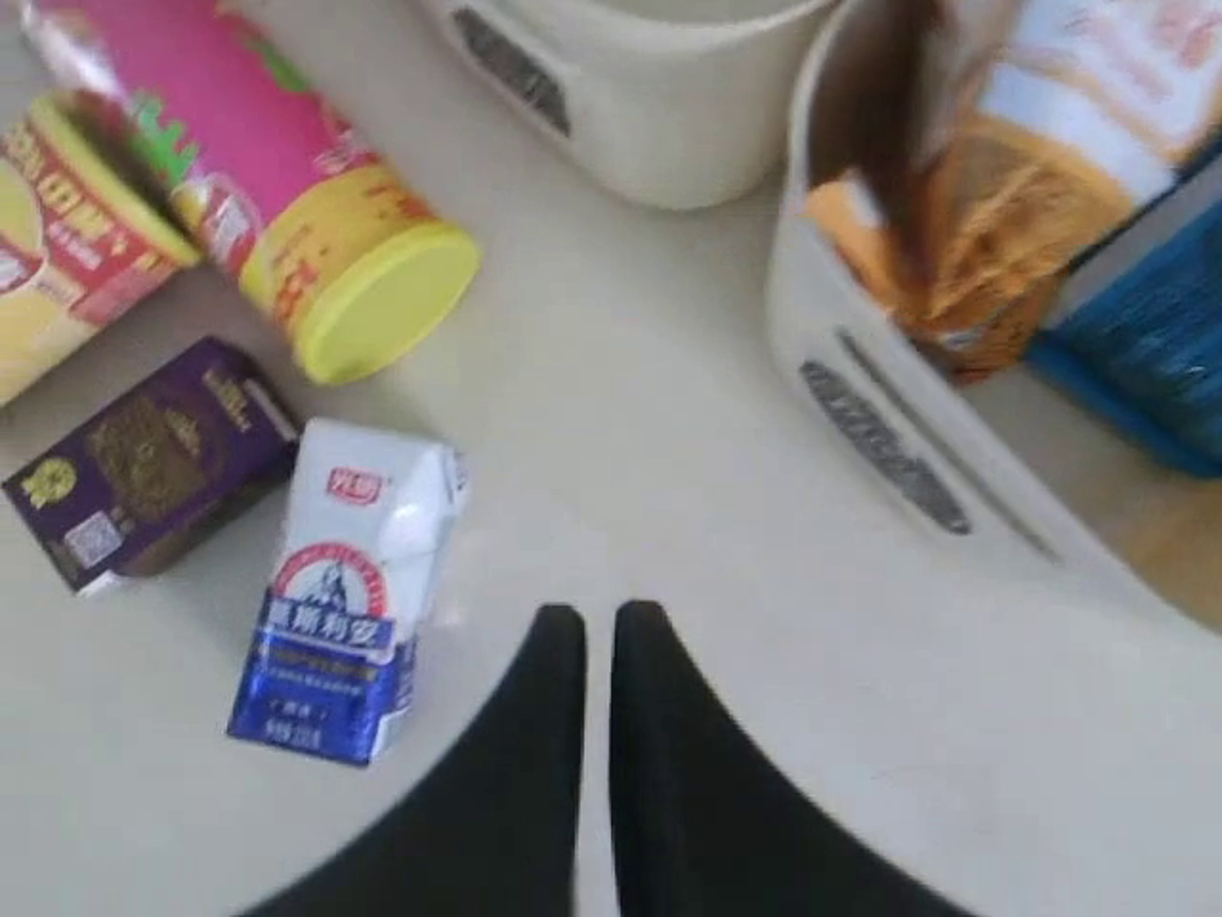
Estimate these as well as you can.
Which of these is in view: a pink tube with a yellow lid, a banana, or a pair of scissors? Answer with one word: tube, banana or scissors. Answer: Tube
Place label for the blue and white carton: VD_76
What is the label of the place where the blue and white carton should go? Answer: VD_76
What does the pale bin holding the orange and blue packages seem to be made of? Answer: Hard plastic
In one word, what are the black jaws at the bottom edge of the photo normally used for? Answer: Gripping
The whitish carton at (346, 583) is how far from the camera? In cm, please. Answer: 28.2 centimeters.
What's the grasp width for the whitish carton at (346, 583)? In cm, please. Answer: 4.8 centimeters.
